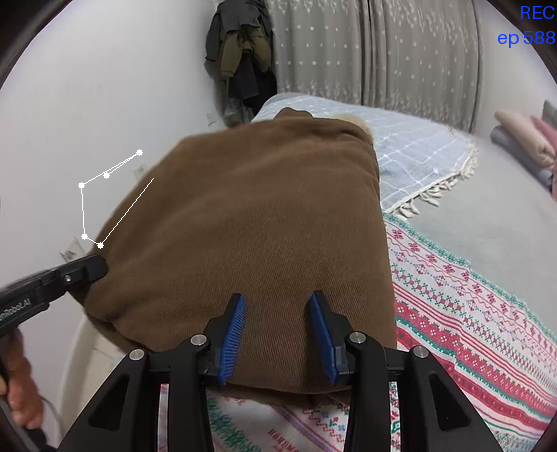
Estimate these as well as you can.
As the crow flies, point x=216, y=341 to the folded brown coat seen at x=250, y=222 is 8 cm.
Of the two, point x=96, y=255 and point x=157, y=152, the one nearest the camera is point x=96, y=255.
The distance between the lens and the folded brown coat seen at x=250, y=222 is 13 cm.
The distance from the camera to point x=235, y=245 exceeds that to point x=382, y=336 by 3 cm.
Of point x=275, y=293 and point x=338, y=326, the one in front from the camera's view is point x=338, y=326.
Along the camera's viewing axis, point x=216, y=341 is 7 cm out.
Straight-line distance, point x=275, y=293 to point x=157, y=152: 116 cm.
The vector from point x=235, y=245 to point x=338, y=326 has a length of 7 cm.
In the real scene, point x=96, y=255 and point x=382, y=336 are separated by 20 cm, point to point.
